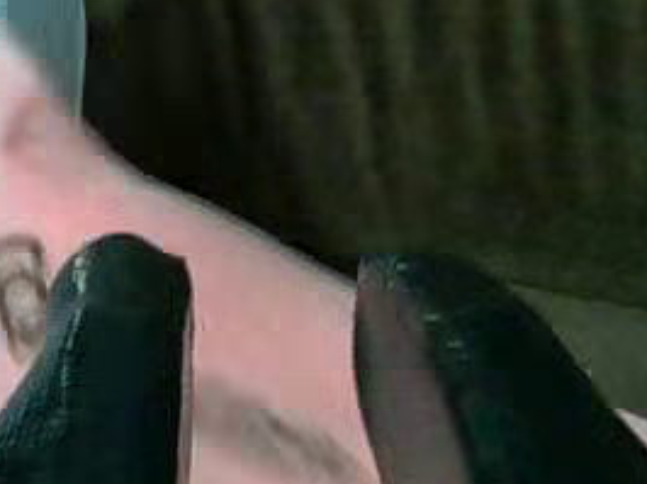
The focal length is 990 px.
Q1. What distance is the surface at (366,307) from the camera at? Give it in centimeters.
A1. Approximately 9.9 centimeters.

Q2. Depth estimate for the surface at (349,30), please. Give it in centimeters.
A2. Approximately 48.6 centimeters.

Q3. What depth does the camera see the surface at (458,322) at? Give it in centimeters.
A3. Approximately 8.0 centimeters.

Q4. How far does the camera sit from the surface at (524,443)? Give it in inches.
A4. Approximately 2.7 inches.

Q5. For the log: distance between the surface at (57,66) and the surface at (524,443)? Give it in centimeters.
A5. Approximately 36.4 centimeters.

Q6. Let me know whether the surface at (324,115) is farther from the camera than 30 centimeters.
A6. Yes.

